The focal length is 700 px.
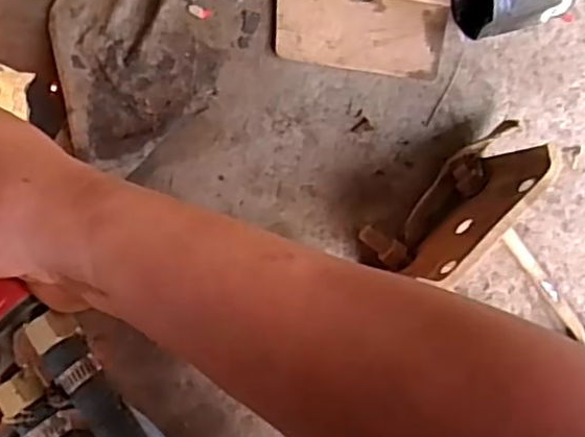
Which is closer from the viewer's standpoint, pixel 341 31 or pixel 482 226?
pixel 482 226

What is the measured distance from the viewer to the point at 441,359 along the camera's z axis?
0.741ft

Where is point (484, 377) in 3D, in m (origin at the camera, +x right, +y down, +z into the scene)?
(0.058, 0.048, 0.222)

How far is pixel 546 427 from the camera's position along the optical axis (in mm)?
211

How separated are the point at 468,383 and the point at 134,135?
43.2 centimetres

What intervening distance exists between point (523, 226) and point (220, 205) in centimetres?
27.8

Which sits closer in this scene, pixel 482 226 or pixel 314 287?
pixel 314 287

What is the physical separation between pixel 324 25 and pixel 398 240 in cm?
20.3

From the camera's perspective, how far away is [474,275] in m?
0.65

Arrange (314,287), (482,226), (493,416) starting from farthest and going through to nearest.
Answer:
(482,226) → (314,287) → (493,416)

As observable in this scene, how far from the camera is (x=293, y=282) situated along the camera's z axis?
244mm

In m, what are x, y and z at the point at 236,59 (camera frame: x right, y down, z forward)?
(-0.050, -0.142, 0.621)

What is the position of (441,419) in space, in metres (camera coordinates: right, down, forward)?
(0.045, 0.061, 0.220)

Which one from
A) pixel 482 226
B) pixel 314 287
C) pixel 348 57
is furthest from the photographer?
pixel 348 57

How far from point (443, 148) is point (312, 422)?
451mm

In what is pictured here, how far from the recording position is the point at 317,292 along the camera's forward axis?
241 millimetres

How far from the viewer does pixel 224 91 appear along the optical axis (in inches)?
24.30

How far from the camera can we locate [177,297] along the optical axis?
24.9 cm

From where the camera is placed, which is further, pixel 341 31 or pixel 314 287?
pixel 341 31

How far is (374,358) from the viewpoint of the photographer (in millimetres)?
230

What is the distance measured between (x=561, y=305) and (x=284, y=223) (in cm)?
25.8

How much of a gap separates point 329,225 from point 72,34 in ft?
0.91

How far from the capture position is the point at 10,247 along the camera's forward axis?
0.841 ft
